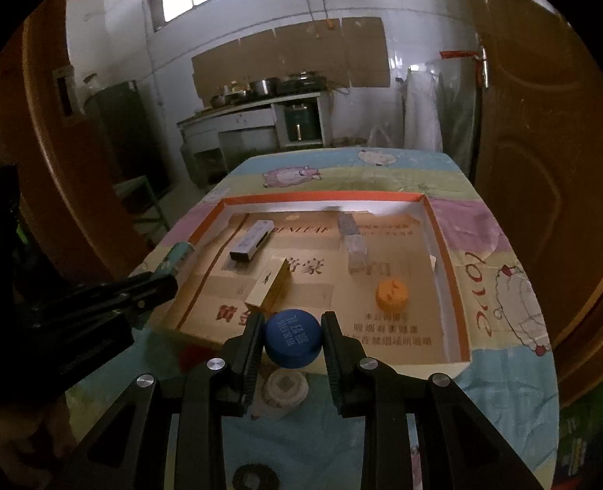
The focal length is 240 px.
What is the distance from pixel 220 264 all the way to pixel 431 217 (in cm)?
25.9

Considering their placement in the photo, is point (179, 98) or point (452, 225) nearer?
point (452, 225)

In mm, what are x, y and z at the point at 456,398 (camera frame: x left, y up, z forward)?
(-50, -48, 53)

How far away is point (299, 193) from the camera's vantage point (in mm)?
328

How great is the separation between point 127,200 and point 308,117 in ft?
6.233

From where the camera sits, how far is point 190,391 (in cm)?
5.8

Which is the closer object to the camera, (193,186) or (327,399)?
(327,399)

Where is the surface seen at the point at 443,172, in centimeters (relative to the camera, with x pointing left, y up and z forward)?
(-28.8, 14.9, 40.9)

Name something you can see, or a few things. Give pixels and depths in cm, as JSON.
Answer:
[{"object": "blue cap", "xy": [292, 337], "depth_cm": 10.5}, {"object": "tablecloth", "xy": [482, 284], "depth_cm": 19.7}]

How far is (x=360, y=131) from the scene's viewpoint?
5.990ft

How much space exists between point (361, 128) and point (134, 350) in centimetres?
206.6

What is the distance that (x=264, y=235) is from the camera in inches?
11.82

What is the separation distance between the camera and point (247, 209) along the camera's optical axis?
36.1 centimetres

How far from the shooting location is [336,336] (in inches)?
3.75

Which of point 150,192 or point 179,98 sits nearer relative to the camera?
point 150,192

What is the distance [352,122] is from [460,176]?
1660 mm

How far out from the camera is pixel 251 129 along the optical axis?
6.009 ft

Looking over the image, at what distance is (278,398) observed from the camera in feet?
0.475
